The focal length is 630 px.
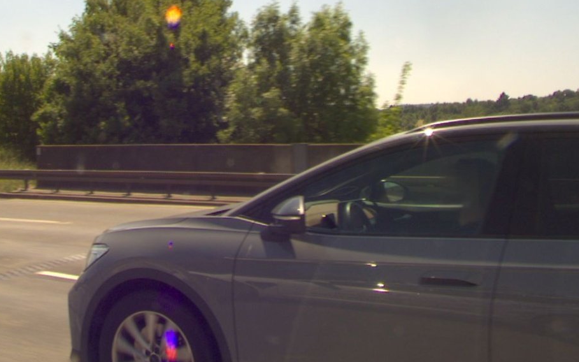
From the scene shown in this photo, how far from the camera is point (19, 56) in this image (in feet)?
93.8

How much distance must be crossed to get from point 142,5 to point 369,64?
26.0 ft

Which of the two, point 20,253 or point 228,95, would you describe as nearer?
point 20,253

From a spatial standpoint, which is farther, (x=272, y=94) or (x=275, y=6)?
(x=275, y=6)

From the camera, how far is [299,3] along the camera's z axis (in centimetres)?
2171

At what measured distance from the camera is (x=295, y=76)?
19.7 metres

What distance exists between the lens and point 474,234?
13.6 feet

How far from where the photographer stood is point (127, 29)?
68.6 feet

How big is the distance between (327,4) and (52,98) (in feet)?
36.1

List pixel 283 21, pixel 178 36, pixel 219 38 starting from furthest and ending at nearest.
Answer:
pixel 219 38 → pixel 178 36 → pixel 283 21

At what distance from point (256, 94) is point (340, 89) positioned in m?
2.54

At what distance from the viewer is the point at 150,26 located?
22.6 m

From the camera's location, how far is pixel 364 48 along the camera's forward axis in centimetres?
2194

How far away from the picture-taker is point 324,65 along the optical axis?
20.0 meters

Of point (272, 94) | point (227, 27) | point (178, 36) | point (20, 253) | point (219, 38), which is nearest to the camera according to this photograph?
point (20, 253)

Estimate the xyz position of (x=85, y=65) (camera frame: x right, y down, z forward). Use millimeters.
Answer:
(-7114, -3874, 20876)

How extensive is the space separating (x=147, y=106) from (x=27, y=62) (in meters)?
10.8

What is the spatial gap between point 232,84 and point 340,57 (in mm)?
4718

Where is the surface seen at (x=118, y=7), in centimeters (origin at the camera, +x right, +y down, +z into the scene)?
(-711, -703, 2518)

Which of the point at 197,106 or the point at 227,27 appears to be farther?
the point at 227,27

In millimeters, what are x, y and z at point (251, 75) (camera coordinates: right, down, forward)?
(-1229, -3314, 20414)

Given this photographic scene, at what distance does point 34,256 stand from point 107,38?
17.6m

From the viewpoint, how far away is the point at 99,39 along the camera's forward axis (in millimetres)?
23044
